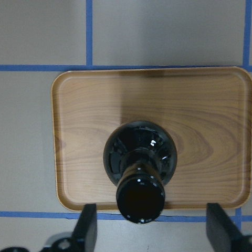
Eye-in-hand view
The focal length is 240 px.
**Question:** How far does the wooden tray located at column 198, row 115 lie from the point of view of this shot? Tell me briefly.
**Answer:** The depth is 38.2 centimetres.

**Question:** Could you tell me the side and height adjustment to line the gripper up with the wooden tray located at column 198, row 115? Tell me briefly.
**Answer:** Correction is 9.3 centimetres right and 5.2 centimetres up.

